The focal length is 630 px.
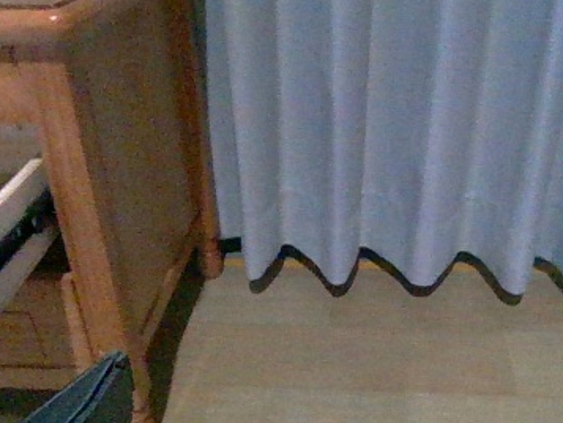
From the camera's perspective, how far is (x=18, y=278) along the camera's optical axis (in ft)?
1.761

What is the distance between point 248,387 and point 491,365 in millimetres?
333

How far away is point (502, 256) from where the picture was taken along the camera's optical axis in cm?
92.9

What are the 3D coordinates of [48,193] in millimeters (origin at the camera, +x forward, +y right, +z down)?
(590, -211, -16)

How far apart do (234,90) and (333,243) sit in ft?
0.893

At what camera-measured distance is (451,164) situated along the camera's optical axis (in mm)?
875

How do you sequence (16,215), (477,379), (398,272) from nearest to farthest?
(16,215)
(477,379)
(398,272)

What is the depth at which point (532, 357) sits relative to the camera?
0.844 metres

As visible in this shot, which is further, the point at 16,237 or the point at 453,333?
the point at 453,333

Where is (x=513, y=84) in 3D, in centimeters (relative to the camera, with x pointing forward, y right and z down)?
(81.2, 30.7, -16.8)

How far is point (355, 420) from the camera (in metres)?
0.767

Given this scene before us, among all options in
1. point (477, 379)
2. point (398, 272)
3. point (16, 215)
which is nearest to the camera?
point (16, 215)

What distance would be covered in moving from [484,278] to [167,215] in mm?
539

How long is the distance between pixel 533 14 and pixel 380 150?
0.890 ft

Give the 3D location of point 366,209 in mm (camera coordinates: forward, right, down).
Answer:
(961, 132, -3)

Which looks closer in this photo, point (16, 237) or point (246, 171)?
point (16, 237)

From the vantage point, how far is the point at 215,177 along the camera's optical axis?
96.8 centimetres

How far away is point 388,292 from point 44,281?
554 millimetres

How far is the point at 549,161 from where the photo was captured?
816mm

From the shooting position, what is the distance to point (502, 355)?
851 millimetres

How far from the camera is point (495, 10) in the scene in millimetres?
775

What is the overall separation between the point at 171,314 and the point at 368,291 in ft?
1.022

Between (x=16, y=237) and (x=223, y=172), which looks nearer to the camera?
(x=16, y=237)
